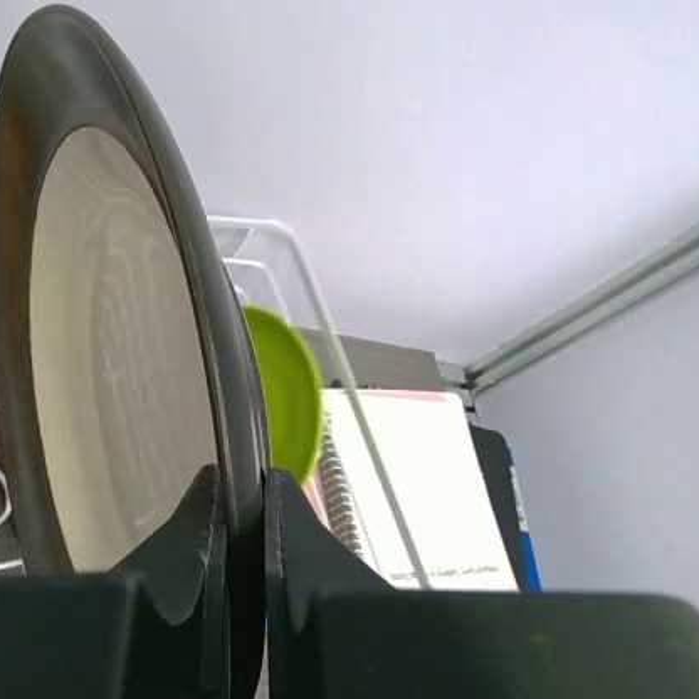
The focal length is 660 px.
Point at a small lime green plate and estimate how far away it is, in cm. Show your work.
Position in the image: (291, 382)
Opposite edges: (276, 314), (308, 477)
Span in the image = sqrt((308 - 276)^2 + (477 - 314)^2) = 166 px
Physical span ≈ 10.7 cm
Depth = focal length * physical span / span in the image = 660 * 10.7 / 166 = 42.5 cm
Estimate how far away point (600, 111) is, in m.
0.433
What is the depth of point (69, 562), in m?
0.253
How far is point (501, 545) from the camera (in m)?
0.613
